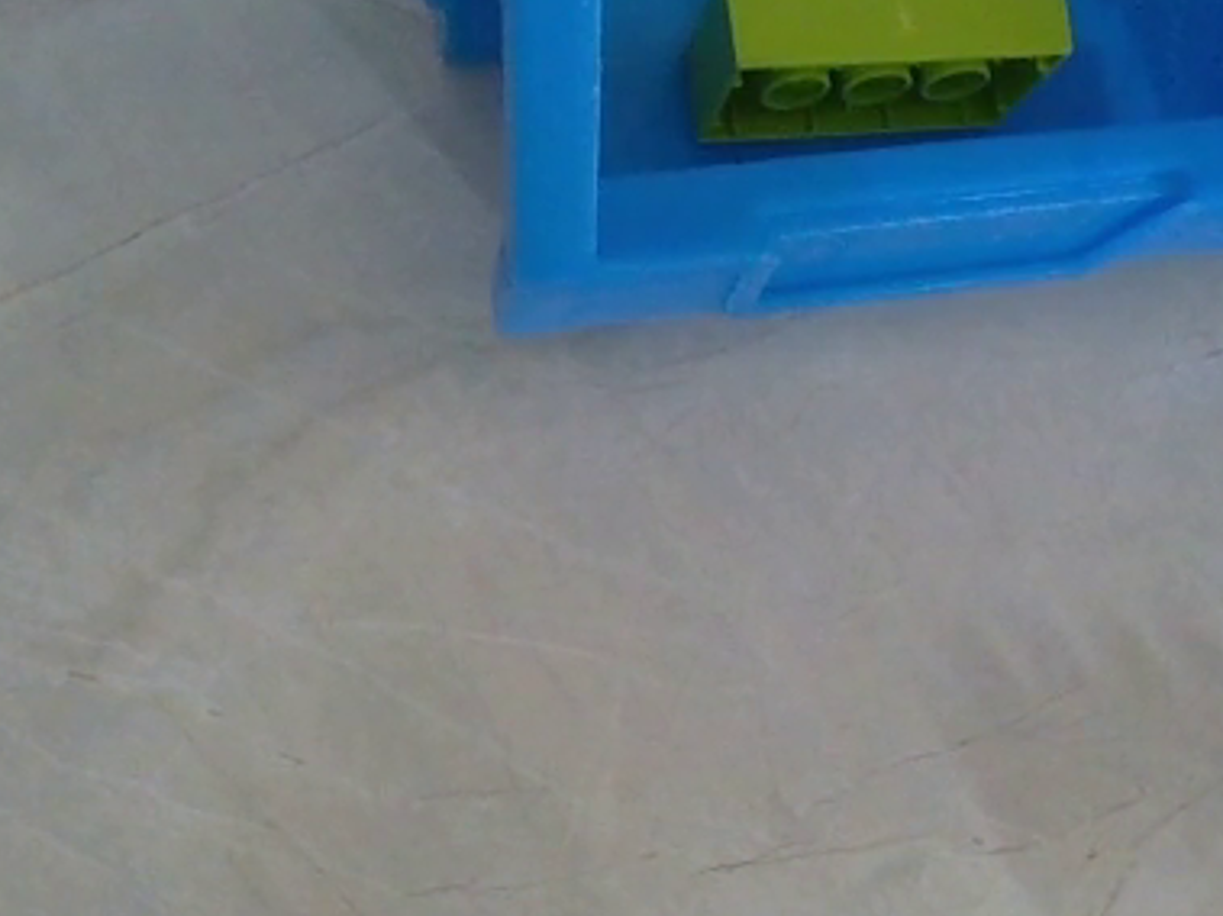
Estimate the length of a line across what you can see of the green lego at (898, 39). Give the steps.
Physical span ≈ 6.9 cm
Endpoints: (691, 45), (1069, 35)
Apparent span = √((1069 - 691)² + (45 - 35)²) = 378 px
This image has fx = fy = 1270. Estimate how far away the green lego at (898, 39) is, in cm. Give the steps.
Distance from the camera = focal length · physical span / apparent span = 1270 · 6.9 / 378 = 23.2 cm
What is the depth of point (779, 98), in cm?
23.6
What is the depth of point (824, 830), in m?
0.246
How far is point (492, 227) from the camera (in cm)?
24.2
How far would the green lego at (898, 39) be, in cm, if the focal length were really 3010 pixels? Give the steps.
Distance from the camera = focal length · physical span / apparent span = 3010 · 6.9 / 378 = 54.9 cm
